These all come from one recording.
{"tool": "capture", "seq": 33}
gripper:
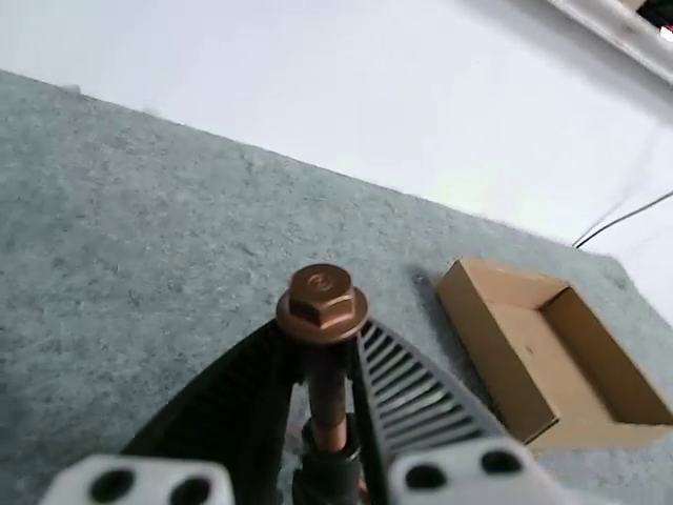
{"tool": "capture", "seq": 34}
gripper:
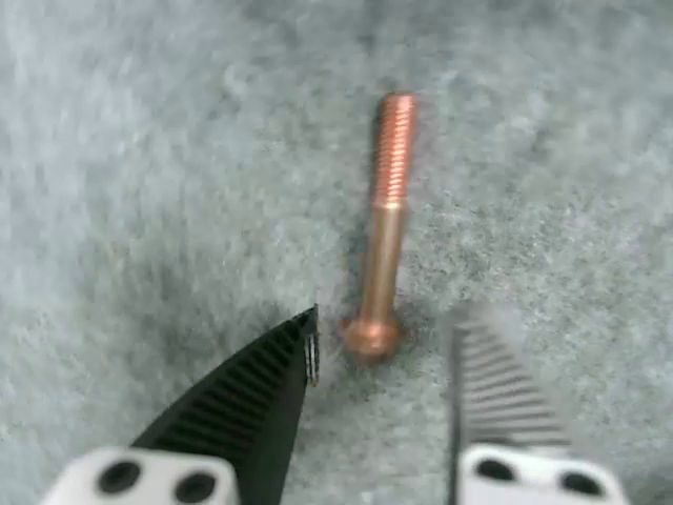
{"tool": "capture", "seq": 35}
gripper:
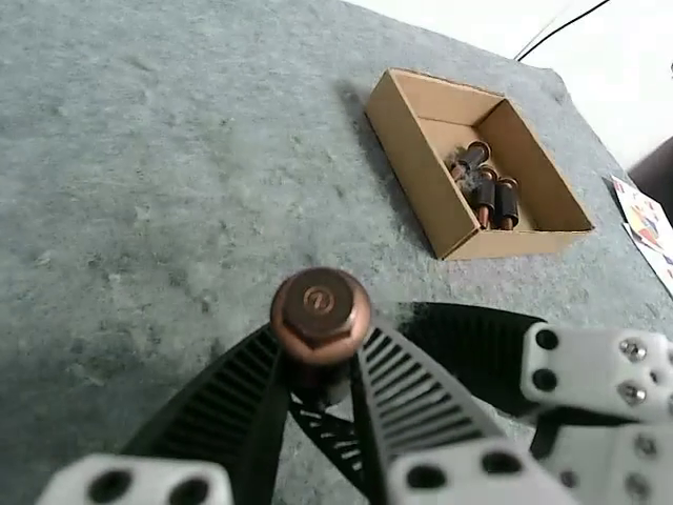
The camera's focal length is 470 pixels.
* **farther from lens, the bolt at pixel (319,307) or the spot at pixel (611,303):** the spot at pixel (611,303)
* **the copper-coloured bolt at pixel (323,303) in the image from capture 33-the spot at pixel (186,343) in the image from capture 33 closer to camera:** the copper-coloured bolt at pixel (323,303) in the image from capture 33
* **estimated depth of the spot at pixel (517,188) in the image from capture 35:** 416 millimetres
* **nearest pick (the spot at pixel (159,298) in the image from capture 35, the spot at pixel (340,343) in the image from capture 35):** the spot at pixel (340,343) in the image from capture 35
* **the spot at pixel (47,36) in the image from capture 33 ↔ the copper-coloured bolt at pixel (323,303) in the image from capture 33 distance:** 388 millimetres
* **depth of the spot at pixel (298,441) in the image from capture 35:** 207 millimetres
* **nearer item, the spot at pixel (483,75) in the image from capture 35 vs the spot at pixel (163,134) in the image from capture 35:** the spot at pixel (163,134) in the image from capture 35
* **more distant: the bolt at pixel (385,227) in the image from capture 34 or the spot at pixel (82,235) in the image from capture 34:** the spot at pixel (82,235) in the image from capture 34
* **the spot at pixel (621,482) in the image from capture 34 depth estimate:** 160 millimetres
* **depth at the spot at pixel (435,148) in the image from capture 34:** 129 millimetres
